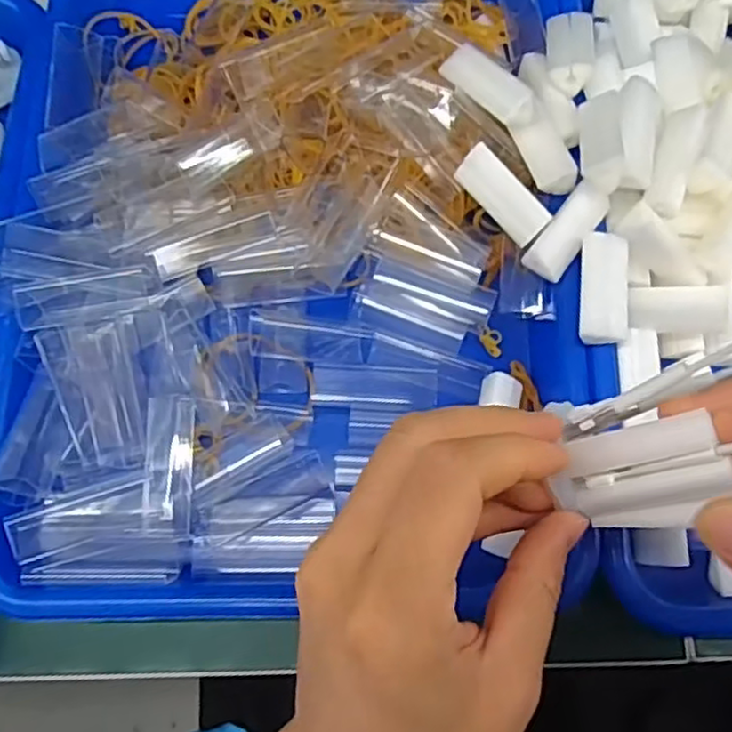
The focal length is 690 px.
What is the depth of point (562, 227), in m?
0.287
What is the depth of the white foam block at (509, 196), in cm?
30.1
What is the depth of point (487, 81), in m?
0.298
